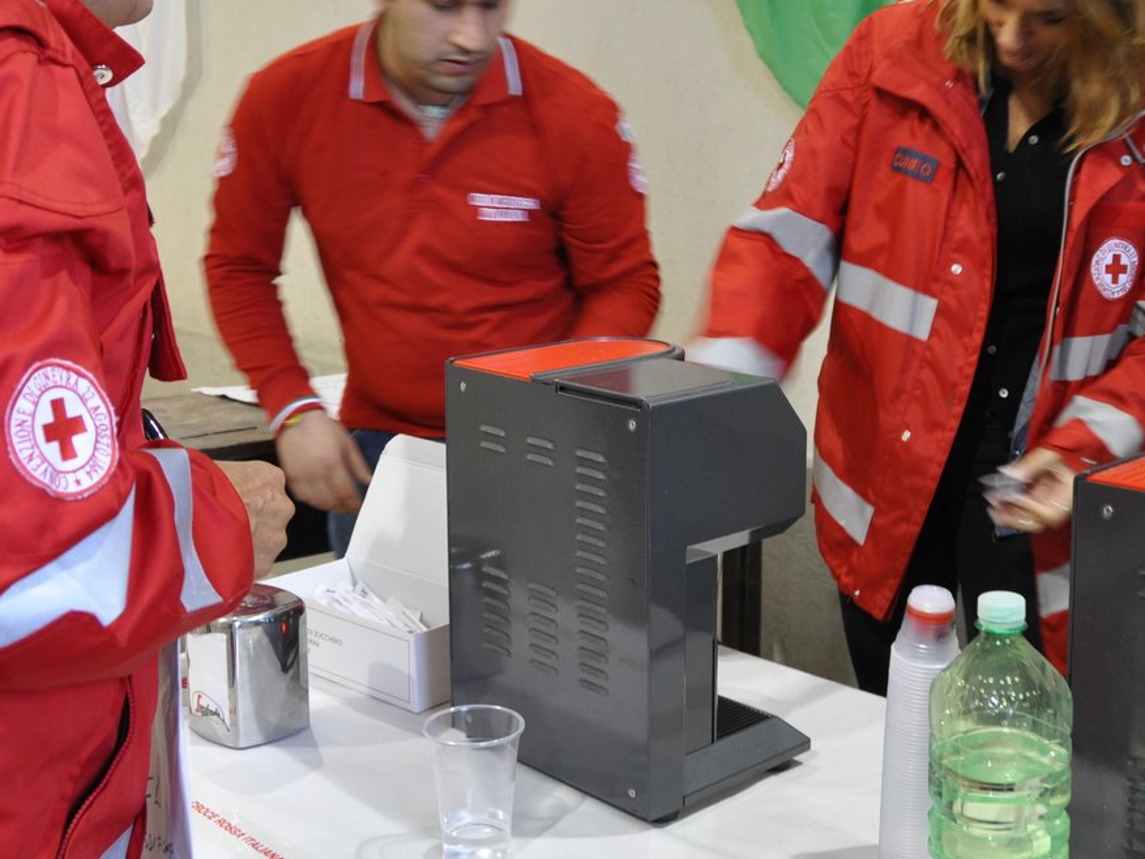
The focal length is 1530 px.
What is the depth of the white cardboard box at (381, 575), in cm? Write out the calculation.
Endpoints: (396, 437), (403, 711)
Real size ~ 31.3 cm
Apparent size = sqrt((403 - 396)**2 + (711 - 437)**2) = 274 px
Distance = focal length * real size / apparent size = 1530 * 31.3 / 274 = 174.8 cm
